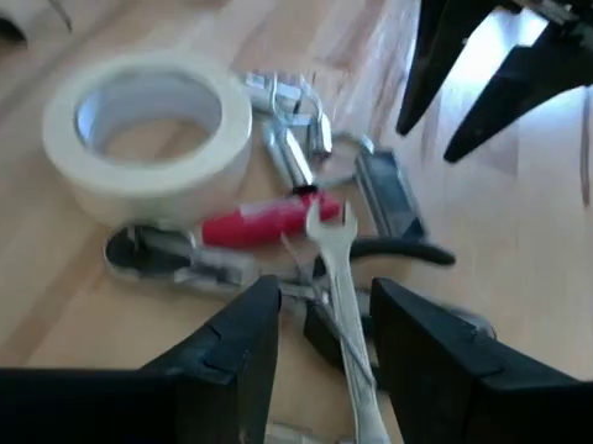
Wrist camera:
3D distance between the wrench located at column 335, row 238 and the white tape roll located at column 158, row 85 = 0.156 metres
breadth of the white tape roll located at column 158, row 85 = 0.114 metres
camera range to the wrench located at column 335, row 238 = 0.200 metres
